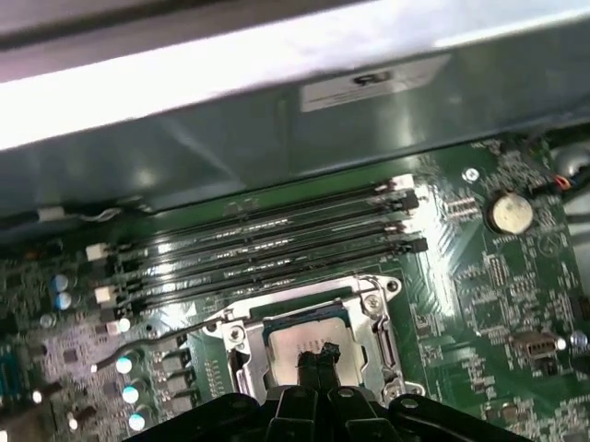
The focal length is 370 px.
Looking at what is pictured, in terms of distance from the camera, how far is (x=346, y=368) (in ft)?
0.592

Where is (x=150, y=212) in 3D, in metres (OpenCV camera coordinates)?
(-0.074, -0.007, 0.189)

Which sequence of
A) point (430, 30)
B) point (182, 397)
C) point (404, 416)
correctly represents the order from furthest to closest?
1. point (182, 397)
2. point (404, 416)
3. point (430, 30)

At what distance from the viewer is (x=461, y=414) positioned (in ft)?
0.314

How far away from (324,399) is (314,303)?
0.071 metres

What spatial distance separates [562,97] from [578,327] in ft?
0.401

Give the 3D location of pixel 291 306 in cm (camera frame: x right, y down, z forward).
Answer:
(-0.1, 4.1, 18.6)

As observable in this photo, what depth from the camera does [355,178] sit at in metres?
0.187

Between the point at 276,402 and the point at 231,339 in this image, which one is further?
the point at 231,339

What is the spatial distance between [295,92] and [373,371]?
0.151 metres

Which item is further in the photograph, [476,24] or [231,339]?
[231,339]

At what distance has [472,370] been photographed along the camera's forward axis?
0.188 metres

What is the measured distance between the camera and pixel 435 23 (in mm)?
64

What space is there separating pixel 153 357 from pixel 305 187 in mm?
118

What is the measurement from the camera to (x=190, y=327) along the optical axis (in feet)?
0.618

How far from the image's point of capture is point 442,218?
189mm

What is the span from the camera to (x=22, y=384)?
0.615 ft

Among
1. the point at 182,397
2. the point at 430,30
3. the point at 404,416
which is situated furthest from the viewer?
the point at 182,397

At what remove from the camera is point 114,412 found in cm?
18.8

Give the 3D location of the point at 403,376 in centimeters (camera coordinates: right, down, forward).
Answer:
(5.6, 7.6, 18.5)

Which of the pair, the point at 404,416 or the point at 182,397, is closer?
the point at 404,416

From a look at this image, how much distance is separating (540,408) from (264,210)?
0.176 meters

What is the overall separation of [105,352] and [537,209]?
0.237 m
